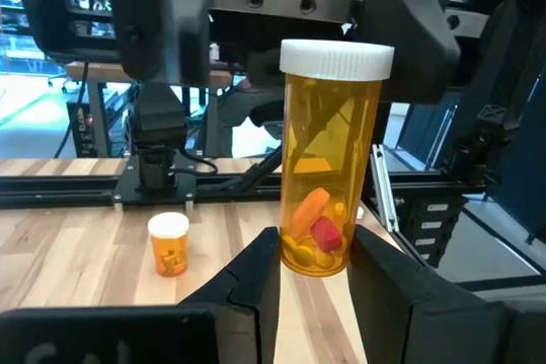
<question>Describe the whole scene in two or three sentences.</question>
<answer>A black gripper is holding a translucent orange pill bottle with a white cap and some pills inside. A similar bottle stands on a striped wooden tabletop behind it. Black robot hardware and rails run across the back of the table, with a bright room beyond.</answer>
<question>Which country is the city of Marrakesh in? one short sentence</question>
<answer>Marrakesh is in Morocco.</answer>
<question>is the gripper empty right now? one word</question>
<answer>No</answer>
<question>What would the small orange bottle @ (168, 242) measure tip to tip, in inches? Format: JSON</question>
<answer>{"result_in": 3.0}</answer>
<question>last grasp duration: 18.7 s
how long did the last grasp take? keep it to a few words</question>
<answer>18.7 seconds</answer>
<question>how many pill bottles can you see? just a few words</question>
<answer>Two pill bottles</answer>
